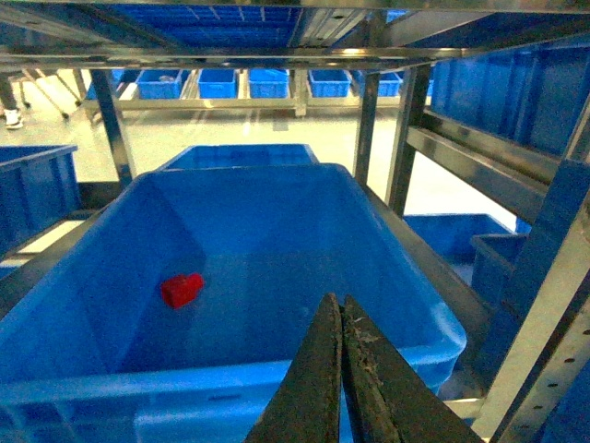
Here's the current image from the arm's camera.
How long does the red block seen at [182, 289] measure from end to end (inches)? Answer in a sentence.
Answer: The actual length of the red block seen at [182, 289] is close to 2.5 in.
is the red block seen at [182, 289] thinner than 2.3 in across
Reply YES or NO.
Answer: YES
How far is the dark blue ribbed crate seen at [396, 278] away from the red block seen at [182, 289] (inches)? Answer in a sentence.
Answer: Measured in 3D, the distance from the dark blue ribbed crate seen at [396, 278] to the red block seen at [182, 289] is 12.6 in.
